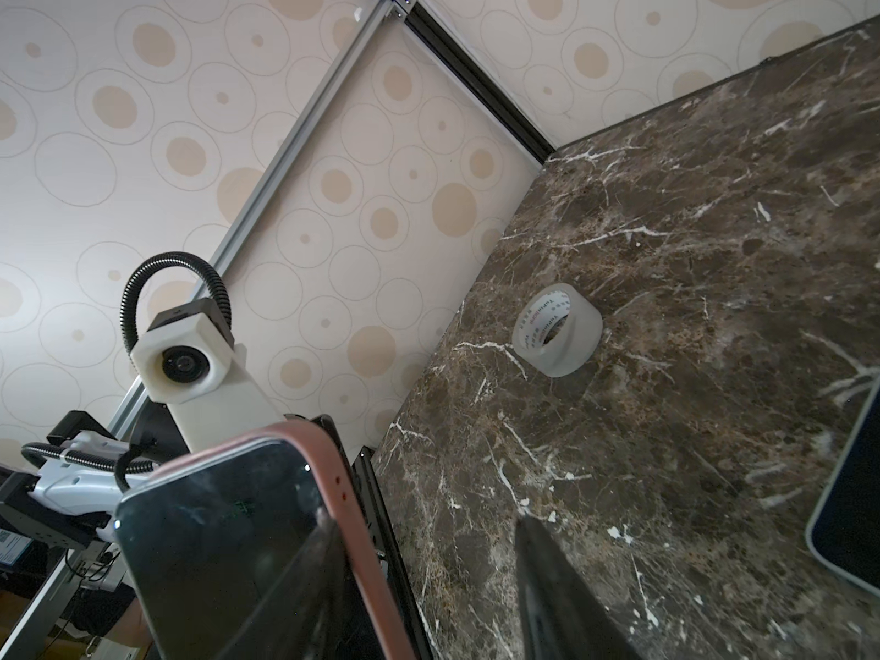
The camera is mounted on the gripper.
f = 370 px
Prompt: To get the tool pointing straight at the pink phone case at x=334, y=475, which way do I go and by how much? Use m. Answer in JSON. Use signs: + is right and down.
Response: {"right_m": -0.027, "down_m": -0.008}

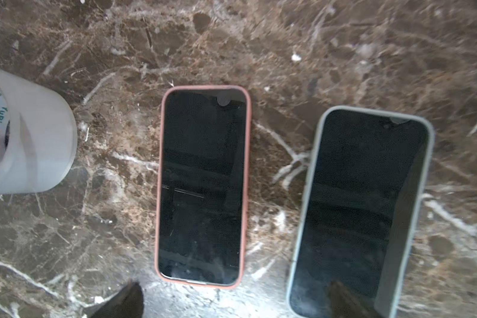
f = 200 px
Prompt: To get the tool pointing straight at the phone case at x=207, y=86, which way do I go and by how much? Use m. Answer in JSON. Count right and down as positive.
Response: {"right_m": -0.024, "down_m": -0.077}

